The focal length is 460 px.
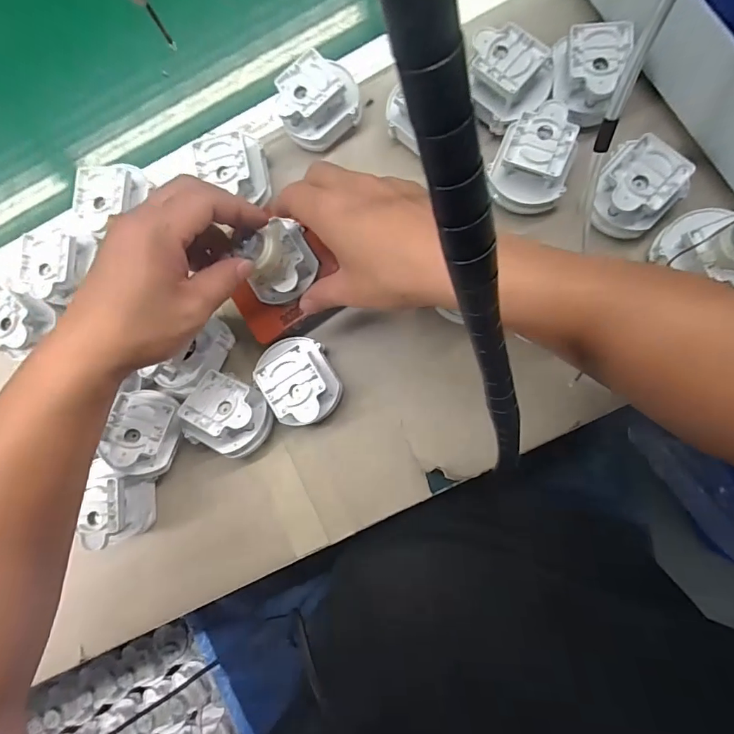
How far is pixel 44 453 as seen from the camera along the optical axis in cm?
24.2

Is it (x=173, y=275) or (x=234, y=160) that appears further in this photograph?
(x=234, y=160)

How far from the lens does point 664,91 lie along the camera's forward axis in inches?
13.74

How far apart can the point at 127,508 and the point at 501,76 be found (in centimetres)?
44.9

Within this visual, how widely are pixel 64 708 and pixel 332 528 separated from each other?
23.09 inches

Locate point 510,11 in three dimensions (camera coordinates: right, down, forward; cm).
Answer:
(12.6, -31.2, 40.0)

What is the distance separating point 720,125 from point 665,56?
6.7cm

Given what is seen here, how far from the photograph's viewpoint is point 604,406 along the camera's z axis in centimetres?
36.0

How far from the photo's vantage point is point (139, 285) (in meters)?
0.24

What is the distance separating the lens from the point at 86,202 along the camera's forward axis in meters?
0.38

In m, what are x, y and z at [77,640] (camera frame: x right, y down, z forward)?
(-0.249, 0.235, 0.392)

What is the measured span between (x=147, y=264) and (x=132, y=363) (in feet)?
0.19

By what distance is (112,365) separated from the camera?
0.25 metres

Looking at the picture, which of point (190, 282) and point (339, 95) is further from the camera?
point (339, 95)

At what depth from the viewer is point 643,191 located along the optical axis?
0.33m

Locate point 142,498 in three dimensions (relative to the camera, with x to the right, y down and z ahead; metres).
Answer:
(-0.187, 0.110, 0.381)

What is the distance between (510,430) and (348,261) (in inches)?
7.36

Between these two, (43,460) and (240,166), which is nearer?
(43,460)

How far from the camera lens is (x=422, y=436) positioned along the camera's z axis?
37.9cm

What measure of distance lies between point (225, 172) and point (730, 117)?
14.69 inches

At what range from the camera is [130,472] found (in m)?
0.36
